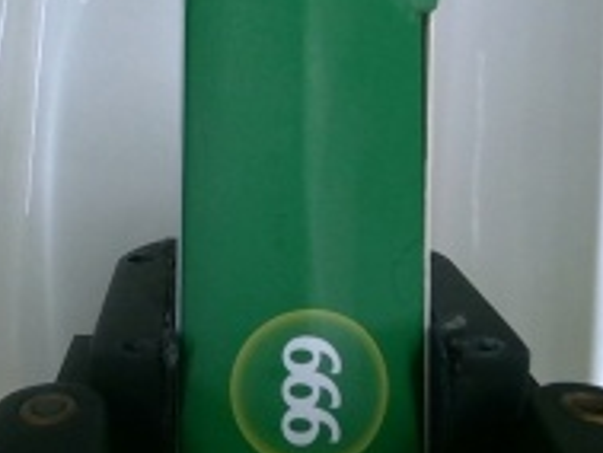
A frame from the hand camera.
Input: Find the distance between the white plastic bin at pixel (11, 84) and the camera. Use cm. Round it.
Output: approximately 27 centimeters
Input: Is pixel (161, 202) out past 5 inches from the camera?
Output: yes
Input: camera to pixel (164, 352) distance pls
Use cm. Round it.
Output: approximately 8 centimeters
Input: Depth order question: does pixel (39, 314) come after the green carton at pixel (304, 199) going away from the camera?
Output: yes
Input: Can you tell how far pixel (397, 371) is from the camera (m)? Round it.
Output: approximately 0.08 meters
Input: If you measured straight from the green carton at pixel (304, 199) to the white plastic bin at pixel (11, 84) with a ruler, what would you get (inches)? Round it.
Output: approximately 9 inches
